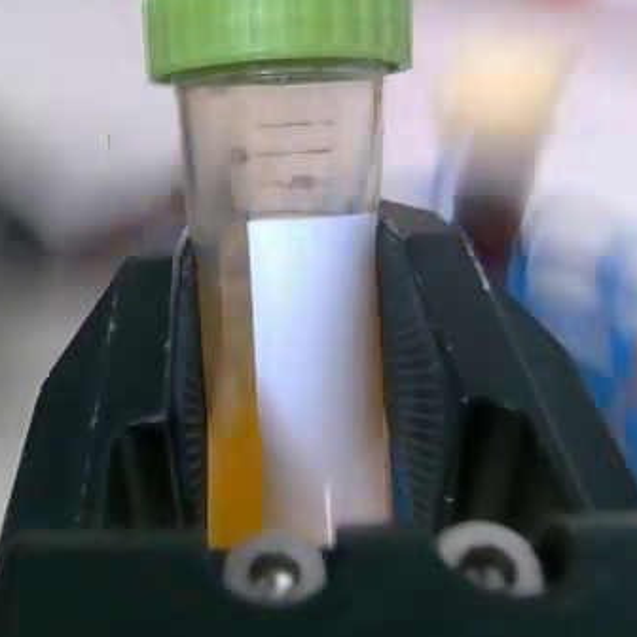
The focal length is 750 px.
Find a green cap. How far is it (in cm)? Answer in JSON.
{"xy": [275, 6], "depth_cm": 7.7}
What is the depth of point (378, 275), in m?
0.094
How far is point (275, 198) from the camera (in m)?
0.085
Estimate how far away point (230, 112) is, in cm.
8.4
